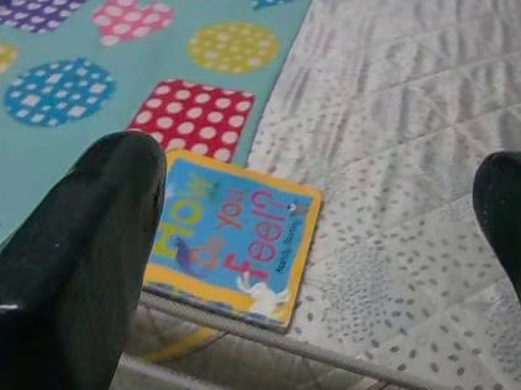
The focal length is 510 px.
### Tell me how wide the red dotted square @ (189, 115) is. Use inches.
Probably around 5.2 inches.

### Using depth, how far is the red dotted square @ (189, 115) from the book @ (235, 228) (inches)?
I'd say 7.3 inches.

### What depth would a depth sensor at the camera report for the red dotted square @ (189, 115) (inches)?
The depth is 25.1 inches.

